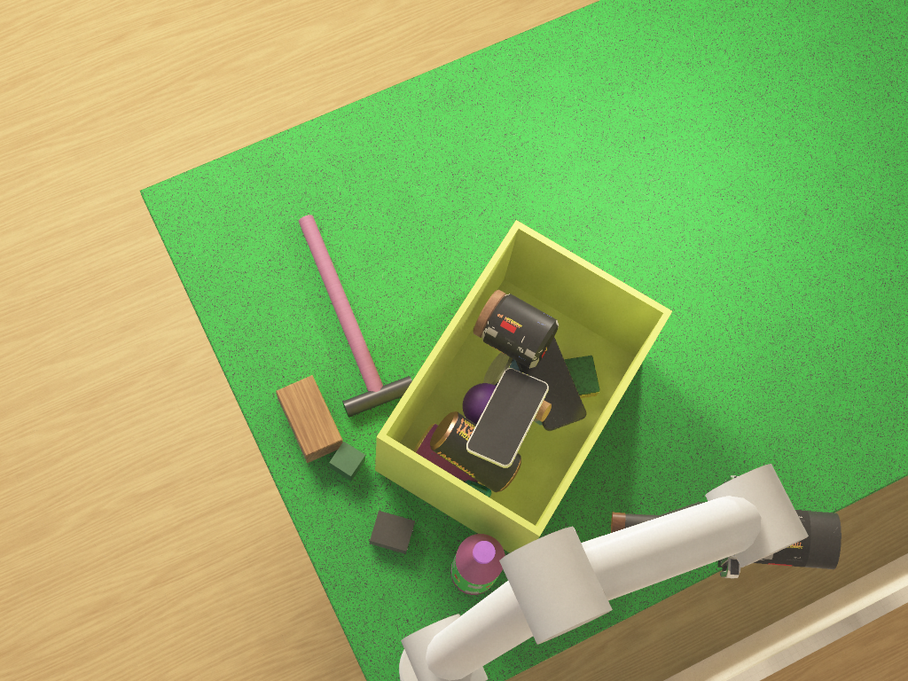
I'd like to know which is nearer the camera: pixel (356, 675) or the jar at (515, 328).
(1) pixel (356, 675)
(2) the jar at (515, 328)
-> (2) the jar at (515, 328)
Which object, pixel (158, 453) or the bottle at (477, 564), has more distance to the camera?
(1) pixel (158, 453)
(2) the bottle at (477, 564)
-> (1) pixel (158, 453)
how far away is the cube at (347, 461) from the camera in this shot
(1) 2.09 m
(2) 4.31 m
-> (1) 2.09 m
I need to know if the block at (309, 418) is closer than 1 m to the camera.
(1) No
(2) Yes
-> (1) No
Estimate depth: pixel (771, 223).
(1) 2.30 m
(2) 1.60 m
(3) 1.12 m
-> (1) 2.30 m
